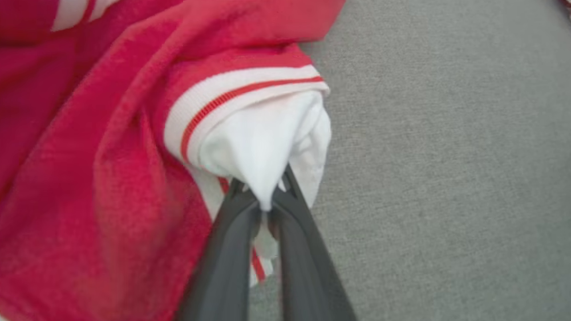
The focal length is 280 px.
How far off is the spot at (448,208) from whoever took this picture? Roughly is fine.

18 centimetres

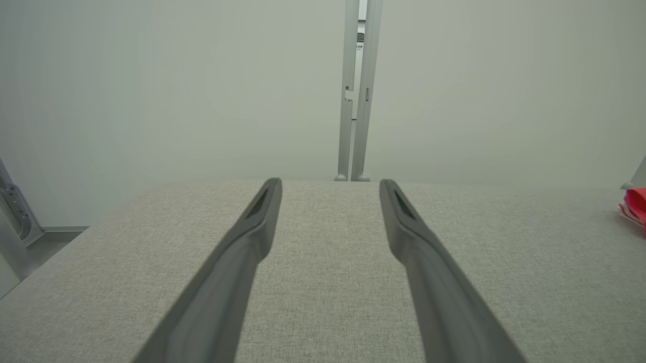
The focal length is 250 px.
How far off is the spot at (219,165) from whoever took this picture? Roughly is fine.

74 centimetres

